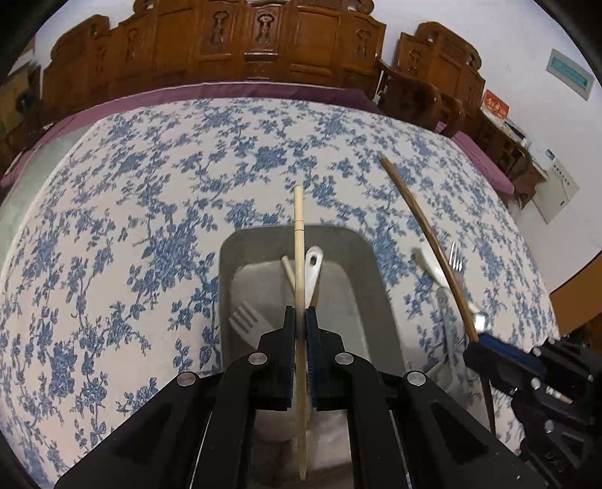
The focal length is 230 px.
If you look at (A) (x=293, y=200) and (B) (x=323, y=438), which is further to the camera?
(A) (x=293, y=200)

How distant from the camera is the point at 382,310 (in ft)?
0.563

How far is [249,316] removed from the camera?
0.598 ft

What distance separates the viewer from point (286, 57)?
79.5 centimetres

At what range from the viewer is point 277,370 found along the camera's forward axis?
0.252ft

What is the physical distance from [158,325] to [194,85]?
1.080m

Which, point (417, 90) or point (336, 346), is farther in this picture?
point (417, 90)

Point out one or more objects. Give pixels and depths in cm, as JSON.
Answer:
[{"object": "pale chopstick", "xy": [298, 240], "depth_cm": 13.2}, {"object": "white spoon", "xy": [312, 268], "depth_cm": 21.3}, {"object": "grey tray", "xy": [361, 260], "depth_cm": 20.1}, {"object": "white fork", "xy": [246, 321], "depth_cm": 17.9}]

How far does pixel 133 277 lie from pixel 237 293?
0.112 meters

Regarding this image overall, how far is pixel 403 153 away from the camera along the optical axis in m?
0.410

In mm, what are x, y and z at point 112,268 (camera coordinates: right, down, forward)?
(-201, 13, 186)

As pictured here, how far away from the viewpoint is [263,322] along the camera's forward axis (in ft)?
0.612

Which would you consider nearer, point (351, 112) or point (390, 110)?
point (351, 112)

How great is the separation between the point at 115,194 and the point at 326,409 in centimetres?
34.6

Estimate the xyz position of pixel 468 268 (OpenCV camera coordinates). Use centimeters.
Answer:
(24.3, 1.9, 27.1)

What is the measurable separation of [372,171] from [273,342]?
1.084ft

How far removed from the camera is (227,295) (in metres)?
0.179

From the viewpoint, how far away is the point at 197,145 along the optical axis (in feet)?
1.036
